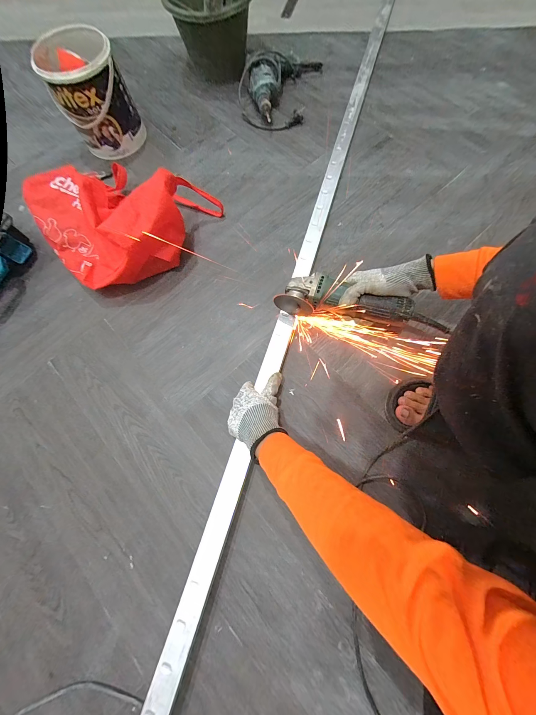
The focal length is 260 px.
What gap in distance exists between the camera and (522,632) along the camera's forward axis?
0.150 meters

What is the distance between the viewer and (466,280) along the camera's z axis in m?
0.431

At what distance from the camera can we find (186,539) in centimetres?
49.4

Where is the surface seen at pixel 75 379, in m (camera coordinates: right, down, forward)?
(-0.422, 0.049, 0.577)

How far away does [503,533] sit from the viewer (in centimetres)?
45.9

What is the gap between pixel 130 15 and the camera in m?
0.930

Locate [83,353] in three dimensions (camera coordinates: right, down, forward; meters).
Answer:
(-0.420, -0.008, 0.598)

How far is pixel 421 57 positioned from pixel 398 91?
0.172 meters

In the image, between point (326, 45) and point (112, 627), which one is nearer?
point (112, 627)

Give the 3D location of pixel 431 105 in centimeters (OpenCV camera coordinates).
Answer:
(48.8, -75.2, 78.5)

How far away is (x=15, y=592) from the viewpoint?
47.5 cm

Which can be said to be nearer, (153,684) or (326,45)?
(153,684)

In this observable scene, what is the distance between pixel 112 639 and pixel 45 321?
25.65 inches

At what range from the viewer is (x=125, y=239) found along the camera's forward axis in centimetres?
51.1

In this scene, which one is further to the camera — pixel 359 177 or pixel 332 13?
pixel 332 13

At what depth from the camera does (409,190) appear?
70.5cm

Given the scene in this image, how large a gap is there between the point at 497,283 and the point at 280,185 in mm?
689

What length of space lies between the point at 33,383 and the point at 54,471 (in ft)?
0.654

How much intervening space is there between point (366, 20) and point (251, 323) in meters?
1.178

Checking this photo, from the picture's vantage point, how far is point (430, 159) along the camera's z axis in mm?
720

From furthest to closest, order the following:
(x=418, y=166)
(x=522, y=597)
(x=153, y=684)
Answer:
(x=418, y=166) > (x=153, y=684) > (x=522, y=597)

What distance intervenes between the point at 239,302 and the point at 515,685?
0.602 metres

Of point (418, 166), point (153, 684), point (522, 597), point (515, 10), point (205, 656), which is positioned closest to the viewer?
point (522, 597)
